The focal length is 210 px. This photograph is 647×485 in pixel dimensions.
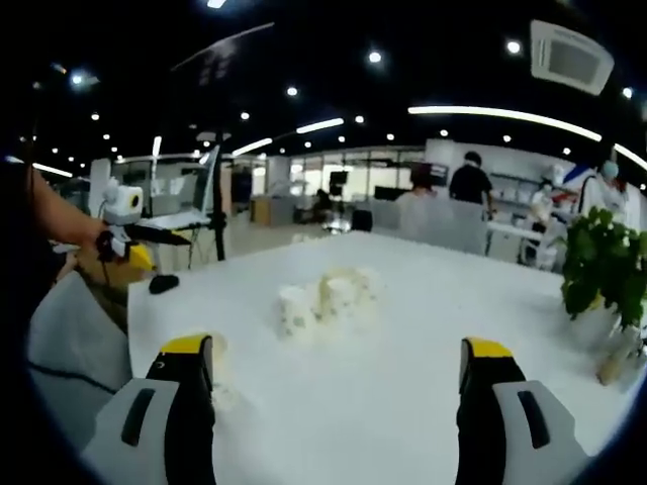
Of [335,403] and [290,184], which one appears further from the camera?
[290,184]

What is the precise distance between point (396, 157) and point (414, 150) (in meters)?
0.539

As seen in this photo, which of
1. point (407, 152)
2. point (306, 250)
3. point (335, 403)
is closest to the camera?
point (335, 403)

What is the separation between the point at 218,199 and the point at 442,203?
107.5 cm

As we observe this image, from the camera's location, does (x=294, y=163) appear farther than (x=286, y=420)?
Yes

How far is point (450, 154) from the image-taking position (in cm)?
415.4

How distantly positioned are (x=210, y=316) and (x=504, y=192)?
5.100 m

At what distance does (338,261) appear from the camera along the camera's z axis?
29.66 inches

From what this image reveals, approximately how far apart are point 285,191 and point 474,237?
5315 mm

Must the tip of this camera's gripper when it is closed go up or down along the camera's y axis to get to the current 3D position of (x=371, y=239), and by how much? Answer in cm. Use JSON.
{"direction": "up", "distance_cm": 8.6}

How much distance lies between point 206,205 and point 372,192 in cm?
539.8

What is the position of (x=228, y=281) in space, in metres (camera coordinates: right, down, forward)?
(-0.289, 0.098, 0.537)

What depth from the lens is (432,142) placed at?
4.396m

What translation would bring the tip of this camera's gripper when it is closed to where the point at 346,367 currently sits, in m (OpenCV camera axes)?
(0.007, 0.121, 0.149)

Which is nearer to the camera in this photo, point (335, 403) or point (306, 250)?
point (335, 403)

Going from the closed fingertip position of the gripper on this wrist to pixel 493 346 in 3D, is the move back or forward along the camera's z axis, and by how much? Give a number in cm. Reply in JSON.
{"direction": "back", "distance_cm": 5.2}

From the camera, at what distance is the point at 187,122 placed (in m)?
3.337

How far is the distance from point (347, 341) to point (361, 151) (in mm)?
5876

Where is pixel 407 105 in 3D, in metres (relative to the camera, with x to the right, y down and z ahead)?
(1.381, -2.625, 3.214)

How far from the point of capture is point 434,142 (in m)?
4.361

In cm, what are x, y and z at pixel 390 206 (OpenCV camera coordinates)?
(54.9, -38.0, 200.4)

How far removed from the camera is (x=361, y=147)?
17.852 feet

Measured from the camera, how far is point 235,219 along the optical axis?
5699mm

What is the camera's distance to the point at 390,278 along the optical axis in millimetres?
615

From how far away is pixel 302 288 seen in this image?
40.3 cm

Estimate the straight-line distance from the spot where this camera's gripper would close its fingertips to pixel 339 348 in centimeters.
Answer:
22.2

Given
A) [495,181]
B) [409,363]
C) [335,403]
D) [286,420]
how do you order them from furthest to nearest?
[495,181] → [409,363] → [335,403] → [286,420]
